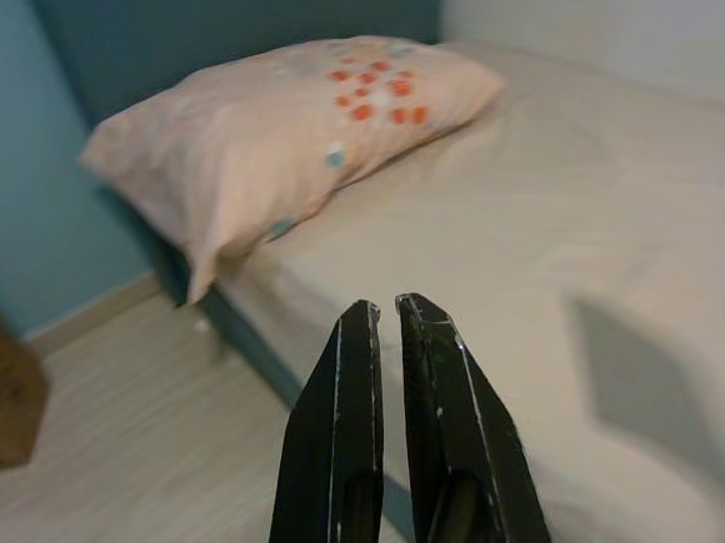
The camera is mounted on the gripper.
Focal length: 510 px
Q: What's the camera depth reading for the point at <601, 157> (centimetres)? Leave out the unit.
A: 80.3
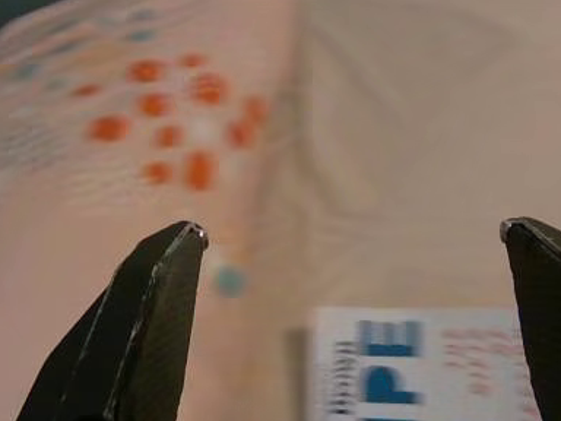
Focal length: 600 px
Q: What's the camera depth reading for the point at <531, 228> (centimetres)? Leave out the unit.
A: 10.2
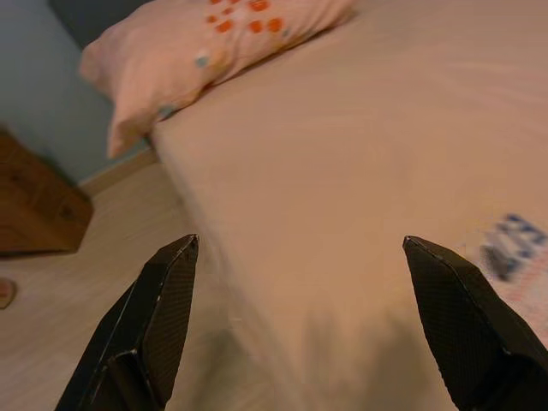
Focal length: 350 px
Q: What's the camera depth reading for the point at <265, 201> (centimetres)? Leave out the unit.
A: 48.4
